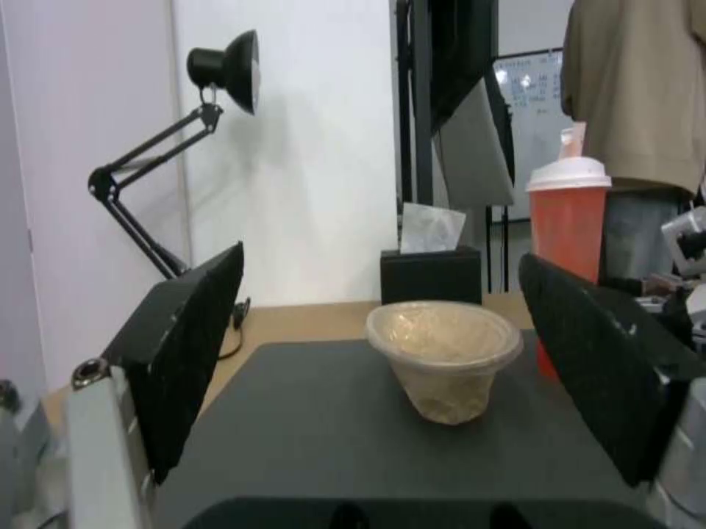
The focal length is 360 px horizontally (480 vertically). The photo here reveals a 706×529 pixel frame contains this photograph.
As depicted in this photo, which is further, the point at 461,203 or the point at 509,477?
the point at 461,203

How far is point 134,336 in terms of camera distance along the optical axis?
81mm

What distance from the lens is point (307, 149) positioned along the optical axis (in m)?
0.877

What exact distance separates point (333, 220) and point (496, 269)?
230.1cm

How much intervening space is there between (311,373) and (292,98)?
56.7cm

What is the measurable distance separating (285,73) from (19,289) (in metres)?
0.767

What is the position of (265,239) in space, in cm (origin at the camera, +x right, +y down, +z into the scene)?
(-21.7, -5.0, 90.1)

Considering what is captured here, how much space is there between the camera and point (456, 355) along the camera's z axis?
1.399 ft

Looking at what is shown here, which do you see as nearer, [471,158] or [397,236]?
[397,236]

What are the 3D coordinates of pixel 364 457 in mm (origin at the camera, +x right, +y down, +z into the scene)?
(12, 132, 325)

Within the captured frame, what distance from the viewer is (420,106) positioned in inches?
37.95

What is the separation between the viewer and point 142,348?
7.8 centimetres

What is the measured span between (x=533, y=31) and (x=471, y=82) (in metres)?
2.250

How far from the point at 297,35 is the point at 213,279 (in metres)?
0.868

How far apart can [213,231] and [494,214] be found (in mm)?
2372

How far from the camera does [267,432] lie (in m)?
0.371

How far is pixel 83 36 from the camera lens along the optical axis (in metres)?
0.862

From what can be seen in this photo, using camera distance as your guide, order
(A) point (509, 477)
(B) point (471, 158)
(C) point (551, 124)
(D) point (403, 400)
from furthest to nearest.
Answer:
(C) point (551, 124) > (B) point (471, 158) > (D) point (403, 400) > (A) point (509, 477)

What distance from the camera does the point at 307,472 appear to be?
1.028 feet

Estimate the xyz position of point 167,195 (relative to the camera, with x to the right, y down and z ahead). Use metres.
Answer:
(-0.455, -0.131, 0.878)

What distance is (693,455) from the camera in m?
0.071

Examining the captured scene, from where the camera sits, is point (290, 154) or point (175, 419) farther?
point (290, 154)

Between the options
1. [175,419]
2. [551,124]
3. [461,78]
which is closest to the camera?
[175,419]
